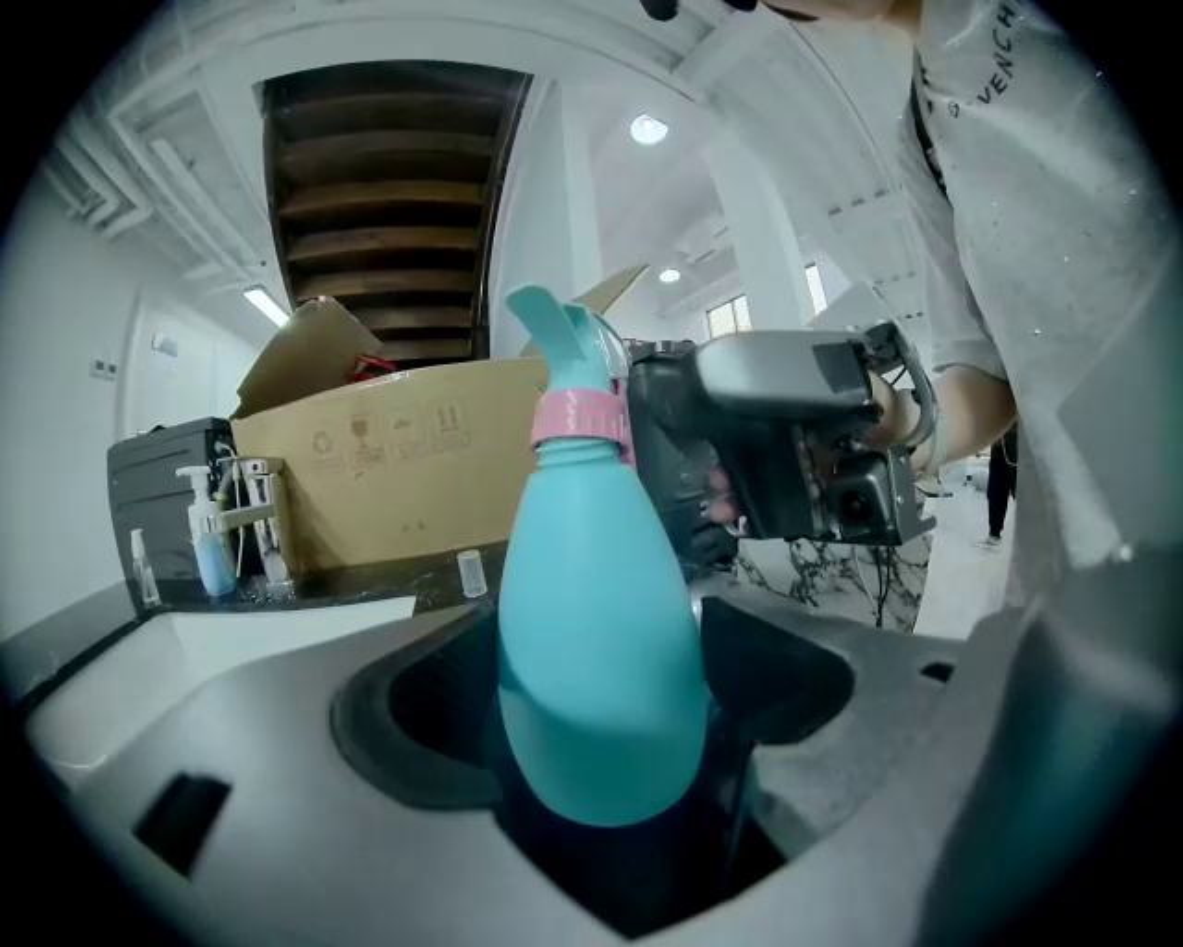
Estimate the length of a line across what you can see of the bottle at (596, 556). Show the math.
True size ≈ 4.6 cm
Opposite edges: (507, 556), (673, 556)
Size in the image = 673 − 507 = 166 px
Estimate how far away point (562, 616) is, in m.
0.063
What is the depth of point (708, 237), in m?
2.230
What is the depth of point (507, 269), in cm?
136.9
